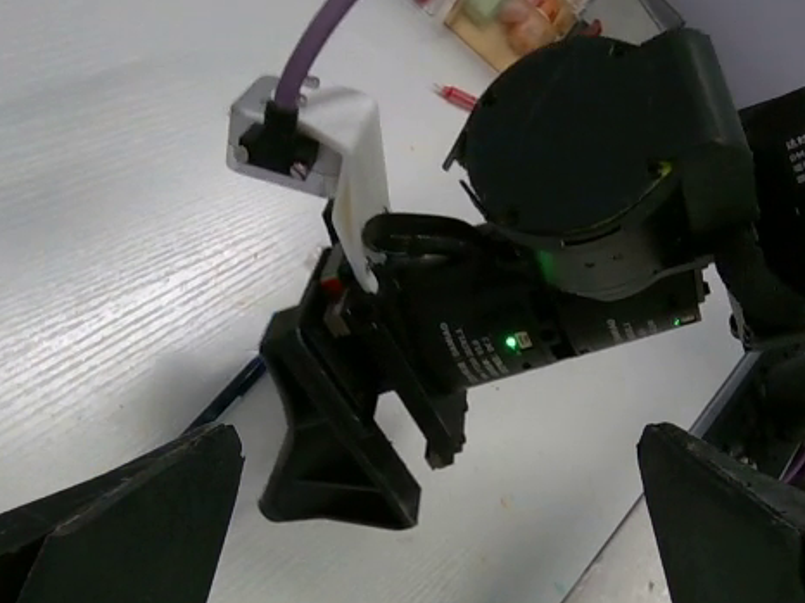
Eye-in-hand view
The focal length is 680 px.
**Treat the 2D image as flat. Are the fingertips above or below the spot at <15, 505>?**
The fingertips appear above the spot at <15, 505> in the 2D image.

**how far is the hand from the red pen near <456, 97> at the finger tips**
408 mm away.

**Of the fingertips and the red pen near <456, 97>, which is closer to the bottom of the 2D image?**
The fingertips are closer to the bottom edge than the red pen near <456, 97>.

